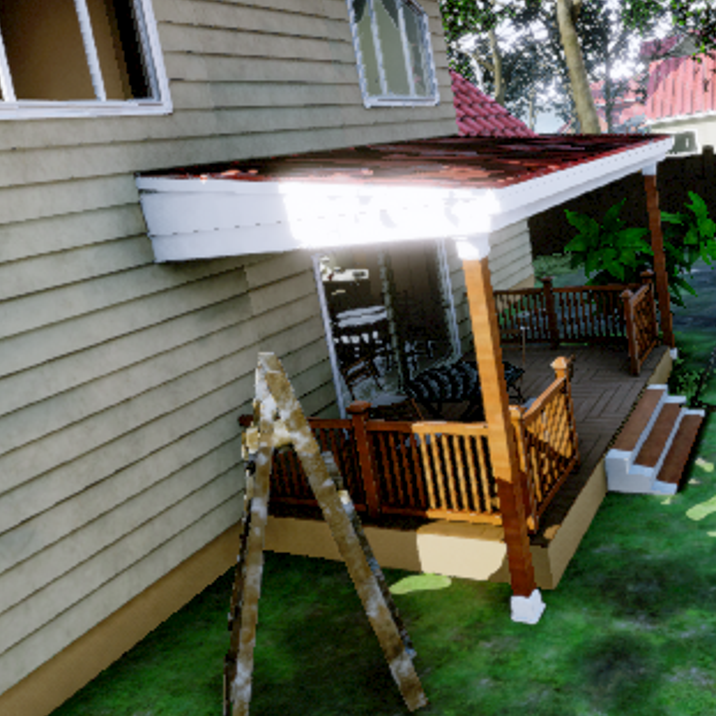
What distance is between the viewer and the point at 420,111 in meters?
9.94

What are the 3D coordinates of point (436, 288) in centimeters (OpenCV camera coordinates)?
(131, -115, 1187)

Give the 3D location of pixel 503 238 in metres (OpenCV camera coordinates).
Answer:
(3.04, -2.50, 14.82)

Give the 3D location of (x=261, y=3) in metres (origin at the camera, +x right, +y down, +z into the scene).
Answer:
(-0.98, -3.64, 7.35)

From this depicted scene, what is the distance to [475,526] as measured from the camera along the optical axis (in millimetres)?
6231

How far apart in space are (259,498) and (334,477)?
18.4 inches

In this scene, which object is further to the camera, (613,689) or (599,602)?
(599,602)

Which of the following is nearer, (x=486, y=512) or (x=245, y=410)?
(x=486, y=512)

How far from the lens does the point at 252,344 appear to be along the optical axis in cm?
743

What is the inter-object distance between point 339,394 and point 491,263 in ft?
22.6

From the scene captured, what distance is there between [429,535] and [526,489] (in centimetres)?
99

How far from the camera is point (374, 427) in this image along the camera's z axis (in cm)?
644

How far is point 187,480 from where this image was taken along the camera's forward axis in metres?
6.85

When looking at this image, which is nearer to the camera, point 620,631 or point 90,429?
point 620,631

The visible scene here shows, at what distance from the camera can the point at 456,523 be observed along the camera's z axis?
20.8ft

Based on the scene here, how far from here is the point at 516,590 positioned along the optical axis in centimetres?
554

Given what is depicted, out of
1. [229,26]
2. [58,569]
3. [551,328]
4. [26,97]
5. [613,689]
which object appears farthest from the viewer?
[551,328]

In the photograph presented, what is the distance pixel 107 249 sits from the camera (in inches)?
240

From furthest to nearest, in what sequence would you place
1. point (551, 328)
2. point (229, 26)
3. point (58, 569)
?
point (551, 328) → point (229, 26) → point (58, 569)

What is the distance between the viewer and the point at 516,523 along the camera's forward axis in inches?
211

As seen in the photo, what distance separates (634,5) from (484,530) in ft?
143

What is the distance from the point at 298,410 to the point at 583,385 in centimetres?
524

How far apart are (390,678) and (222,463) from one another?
2586 mm
